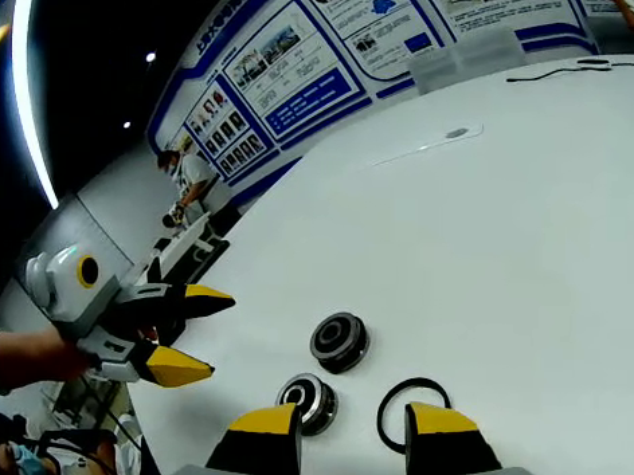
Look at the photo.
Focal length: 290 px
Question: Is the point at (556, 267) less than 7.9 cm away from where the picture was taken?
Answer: no

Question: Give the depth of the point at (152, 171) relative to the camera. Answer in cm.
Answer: 415.6 cm

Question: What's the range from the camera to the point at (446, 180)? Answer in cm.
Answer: 31.1 cm

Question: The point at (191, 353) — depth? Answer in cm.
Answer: 37.1 cm

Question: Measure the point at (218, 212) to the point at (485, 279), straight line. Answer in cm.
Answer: 254.3 cm

